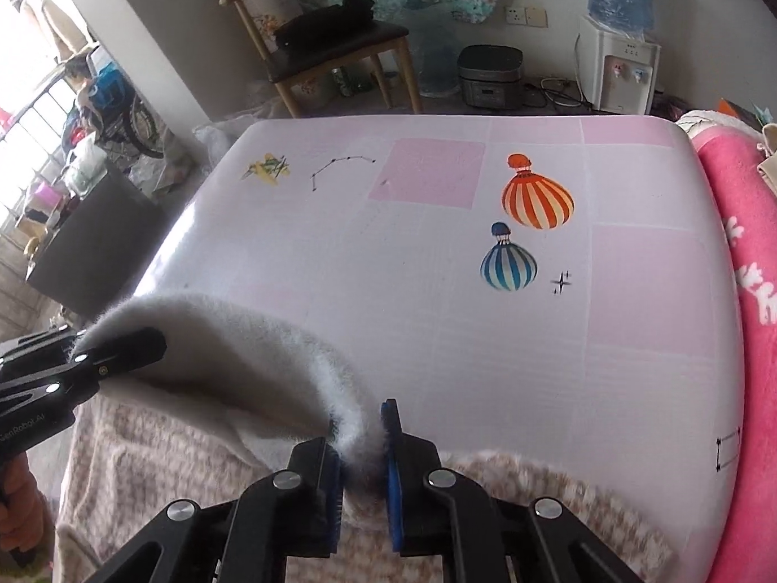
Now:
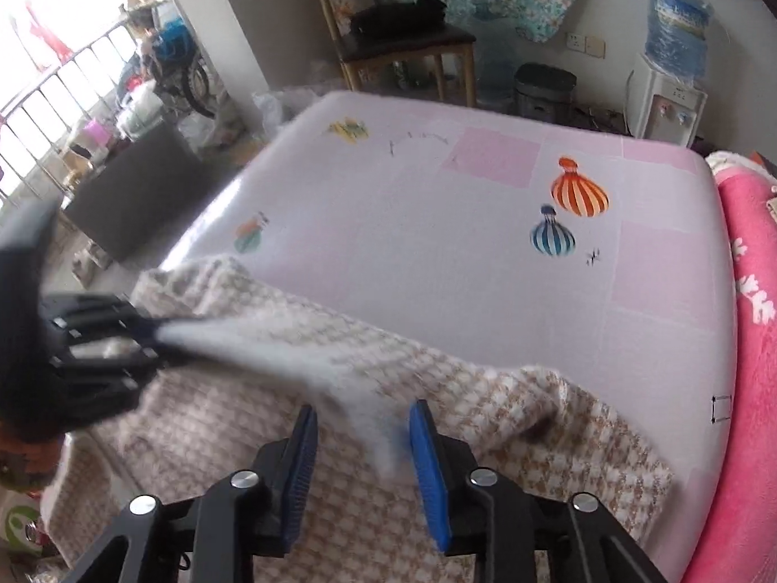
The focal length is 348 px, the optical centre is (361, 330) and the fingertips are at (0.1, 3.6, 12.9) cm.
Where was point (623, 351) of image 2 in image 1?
[606, 402]
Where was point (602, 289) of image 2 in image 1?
[576, 324]
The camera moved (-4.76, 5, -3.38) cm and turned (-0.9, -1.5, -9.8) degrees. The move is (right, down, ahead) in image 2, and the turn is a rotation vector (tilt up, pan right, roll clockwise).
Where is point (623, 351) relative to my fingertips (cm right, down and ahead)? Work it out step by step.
Match in image 1: (606, 402)
Lens distortion: too large to triangulate
Estimated depth ≈ 19.8 cm
Right of the camera ≈ 18.9 cm
Down from the camera ≈ 1.6 cm
Offset = (right, down, depth) - fingertips = (18.9, 1.6, 19.8) - (0.1, 3.6, 12.9) = (18.8, -2.0, 6.9) cm
Between the fingers? no
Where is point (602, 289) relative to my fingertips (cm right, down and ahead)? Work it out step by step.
Match in image 1: (576, 324)
Lens distortion: too large to triangulate
Estimated depth ≈ 22.8 cm
Right of the camera ≈ 19.4 cm
Down from the camera ≈ -3.2 cm
Offset = (right, down, depth) - fingertips = (19.4, -3.2, 22.8) - (0.1, 3.6, 12.9) = (19.3, -6.8, 9.9) cm
Between the fingers? no
